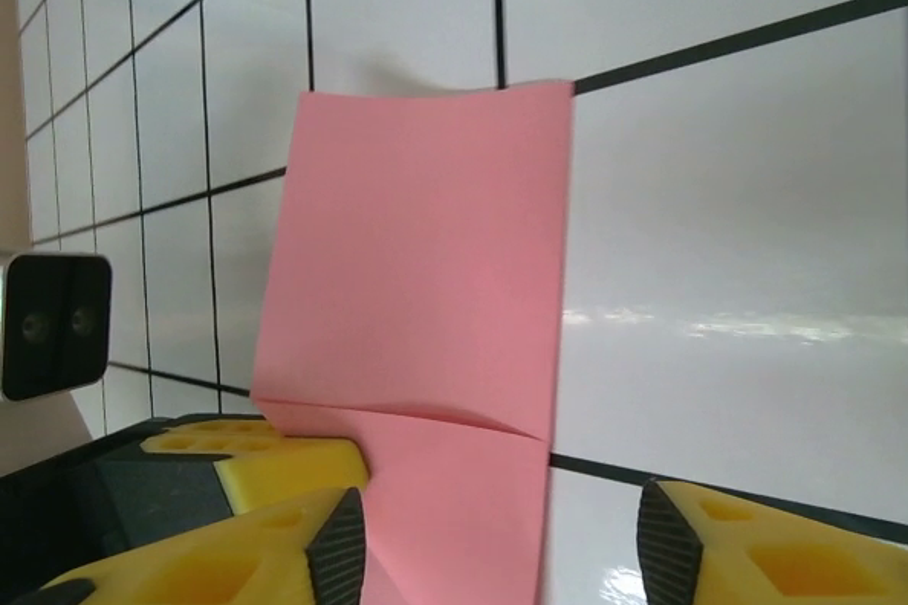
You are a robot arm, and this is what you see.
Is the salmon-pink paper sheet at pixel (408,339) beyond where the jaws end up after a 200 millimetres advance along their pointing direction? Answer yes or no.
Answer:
No
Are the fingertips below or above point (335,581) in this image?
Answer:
Above.
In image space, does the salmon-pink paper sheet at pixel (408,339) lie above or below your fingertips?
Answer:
Above.
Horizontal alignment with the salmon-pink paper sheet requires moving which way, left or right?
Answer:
Left.
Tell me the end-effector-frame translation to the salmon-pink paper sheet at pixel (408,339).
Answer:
Left: 29 millimetres, then down: 31 millimetres, then forward: 105 millimetres.
